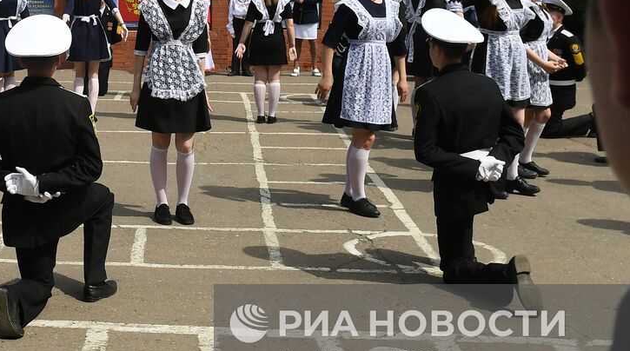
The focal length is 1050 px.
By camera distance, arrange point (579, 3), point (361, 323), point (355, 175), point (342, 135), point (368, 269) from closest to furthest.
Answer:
point (361, 323) → point (368, 269) → point (355, 175) → point (342, 135) → point (579, 3)

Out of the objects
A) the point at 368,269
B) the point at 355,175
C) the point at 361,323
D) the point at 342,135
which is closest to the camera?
the point at 361,323

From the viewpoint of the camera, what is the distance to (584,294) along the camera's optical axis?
23.1 ft

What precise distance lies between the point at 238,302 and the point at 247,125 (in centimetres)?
755

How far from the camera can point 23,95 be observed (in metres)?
5.89

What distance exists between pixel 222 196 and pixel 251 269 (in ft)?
7.91

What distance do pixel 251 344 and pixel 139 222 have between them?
9.68ft

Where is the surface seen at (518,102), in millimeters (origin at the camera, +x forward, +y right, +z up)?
(10222, 1927, 703)

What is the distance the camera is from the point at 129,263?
7.26 m

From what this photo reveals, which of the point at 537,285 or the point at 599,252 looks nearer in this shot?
the point at 537,285

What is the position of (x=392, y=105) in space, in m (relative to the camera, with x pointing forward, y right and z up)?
(9.41, 0.68, 0.62)

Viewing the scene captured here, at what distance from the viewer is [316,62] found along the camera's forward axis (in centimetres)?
1958

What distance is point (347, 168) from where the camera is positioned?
9.36 metres

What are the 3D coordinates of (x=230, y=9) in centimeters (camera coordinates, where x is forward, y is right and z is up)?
(1950, -157, 311)

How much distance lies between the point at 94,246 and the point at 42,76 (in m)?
1.09

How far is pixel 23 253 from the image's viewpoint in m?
5.91

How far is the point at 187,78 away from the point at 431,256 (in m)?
2.37

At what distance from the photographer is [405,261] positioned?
770 centimetres

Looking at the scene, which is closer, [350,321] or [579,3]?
[350,321]

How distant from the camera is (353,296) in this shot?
6.75m

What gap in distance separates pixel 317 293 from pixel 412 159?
17.5 ft

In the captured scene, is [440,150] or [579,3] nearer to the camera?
[440,150]

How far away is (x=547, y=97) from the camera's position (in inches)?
408
